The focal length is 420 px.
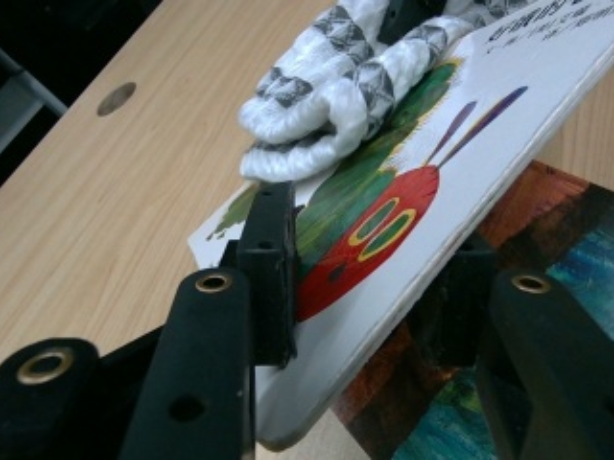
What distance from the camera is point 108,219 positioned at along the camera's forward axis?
29.8 centimetres

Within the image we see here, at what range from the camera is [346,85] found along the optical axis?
0.482ft

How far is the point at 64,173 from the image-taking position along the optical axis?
0.373 metres

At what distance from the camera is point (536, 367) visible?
0.057m

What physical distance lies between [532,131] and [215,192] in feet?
0.681

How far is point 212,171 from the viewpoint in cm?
27.8

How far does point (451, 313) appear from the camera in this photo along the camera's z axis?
0.274 ft

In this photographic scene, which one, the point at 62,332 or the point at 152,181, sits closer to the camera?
the point at 62,332

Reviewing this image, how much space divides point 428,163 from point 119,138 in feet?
1.086

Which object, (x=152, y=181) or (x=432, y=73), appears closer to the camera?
(x=432, y=73)

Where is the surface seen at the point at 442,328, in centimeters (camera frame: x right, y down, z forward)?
(2.8, 2.0, 8.5)

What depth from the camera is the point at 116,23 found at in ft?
5.471

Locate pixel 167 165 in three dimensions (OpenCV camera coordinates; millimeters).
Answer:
(-101, -47, 305)

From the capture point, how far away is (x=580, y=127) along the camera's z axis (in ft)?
0.590

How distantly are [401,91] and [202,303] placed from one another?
0.120 metres

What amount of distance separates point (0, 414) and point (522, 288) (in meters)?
0.079

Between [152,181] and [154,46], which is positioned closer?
[152,181]

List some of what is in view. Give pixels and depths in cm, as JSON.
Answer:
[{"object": "dark book", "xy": [603, 250], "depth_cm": 14.2}]
